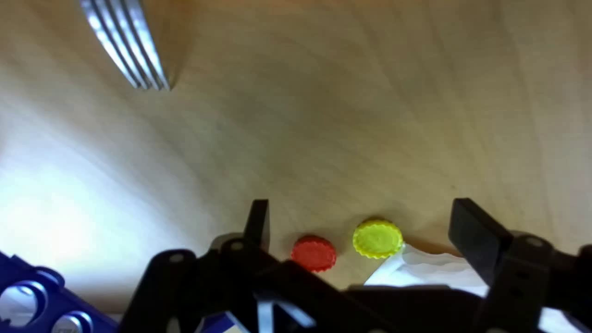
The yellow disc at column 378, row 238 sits 22.2 cm from the camera.
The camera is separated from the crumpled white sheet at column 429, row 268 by 21.7 cm.
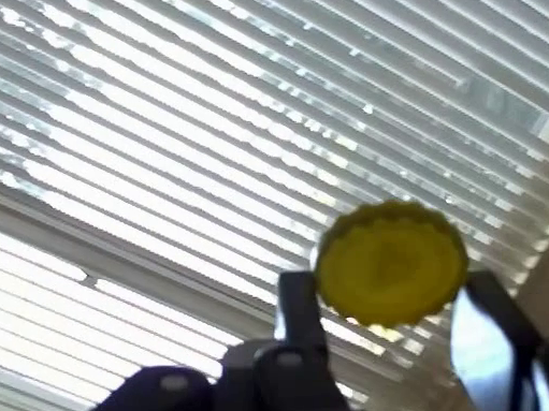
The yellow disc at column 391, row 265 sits 15.7 cm from the camera.
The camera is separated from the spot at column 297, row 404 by 11.1 cm.
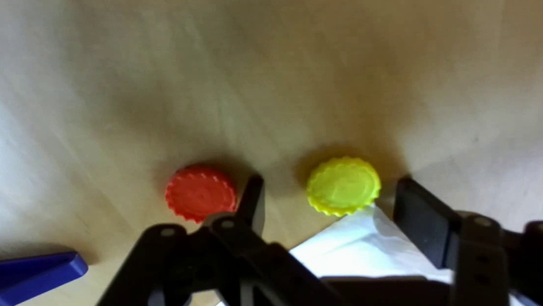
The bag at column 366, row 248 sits 17.3 cm from the camera.
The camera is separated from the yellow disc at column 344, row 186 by 15.6 cm.
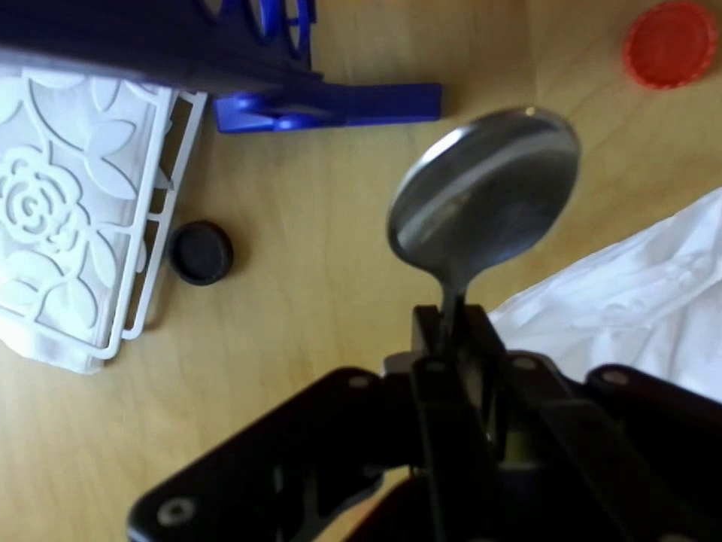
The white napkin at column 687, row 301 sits 23.5 cm from the camera.
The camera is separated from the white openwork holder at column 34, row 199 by 24.2 cm.
